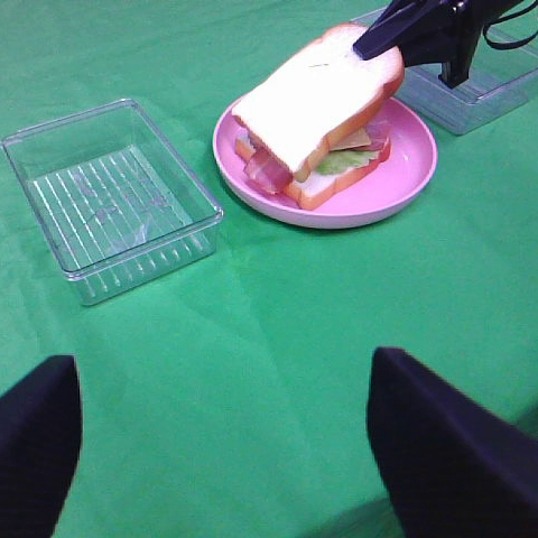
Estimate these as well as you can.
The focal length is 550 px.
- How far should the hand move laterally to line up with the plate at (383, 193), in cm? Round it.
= right 16
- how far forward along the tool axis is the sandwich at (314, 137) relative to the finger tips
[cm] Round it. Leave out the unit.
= 36
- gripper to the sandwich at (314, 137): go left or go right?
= right
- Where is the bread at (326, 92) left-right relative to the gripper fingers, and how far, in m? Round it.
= right 0.10
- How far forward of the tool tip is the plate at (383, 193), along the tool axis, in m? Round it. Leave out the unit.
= 0.40
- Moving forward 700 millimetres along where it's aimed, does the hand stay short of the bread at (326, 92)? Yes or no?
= No.
